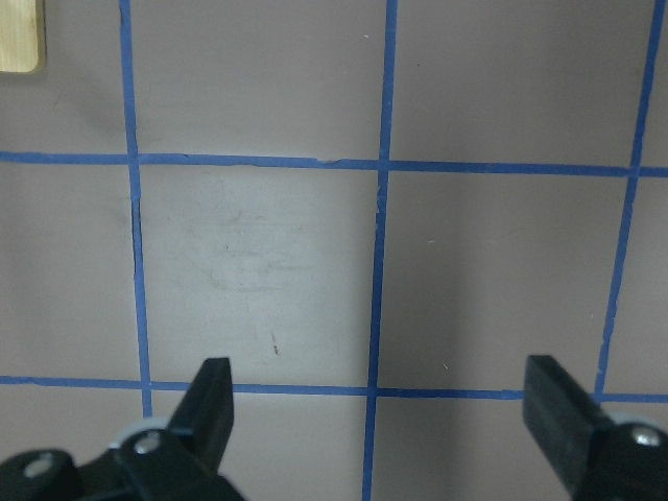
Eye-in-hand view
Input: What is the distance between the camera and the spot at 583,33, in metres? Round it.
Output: Around 0.44 metres.
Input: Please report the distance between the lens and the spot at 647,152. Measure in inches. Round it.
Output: It's 18 inches away.
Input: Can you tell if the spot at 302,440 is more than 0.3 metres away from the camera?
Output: yes
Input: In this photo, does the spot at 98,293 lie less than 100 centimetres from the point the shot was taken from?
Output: yes
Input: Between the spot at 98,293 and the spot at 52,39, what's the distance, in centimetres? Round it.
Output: They're about 24 centimetres apart.
